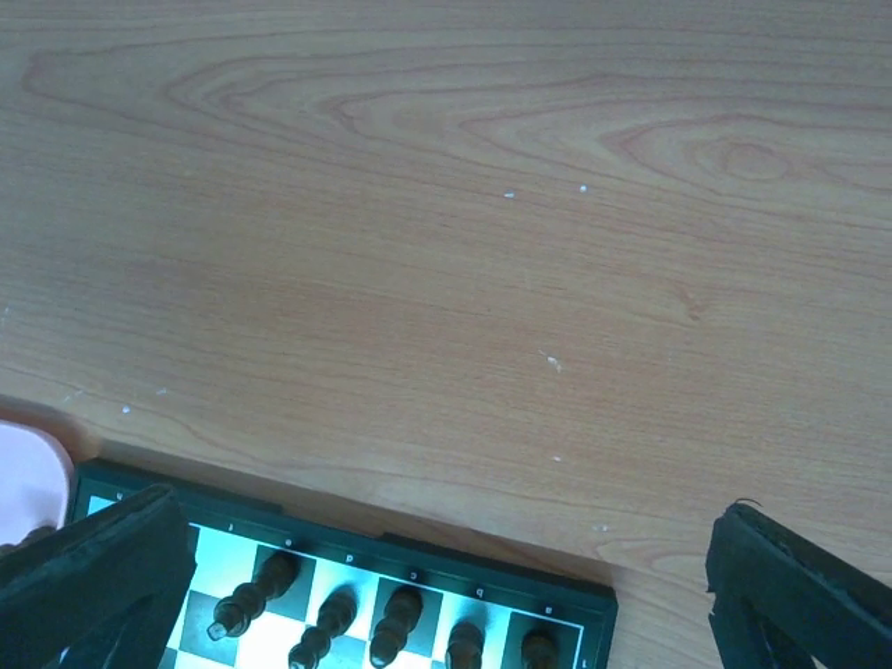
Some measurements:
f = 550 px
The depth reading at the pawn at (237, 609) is 22.1 cm.
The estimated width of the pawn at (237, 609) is 1.4 cm.
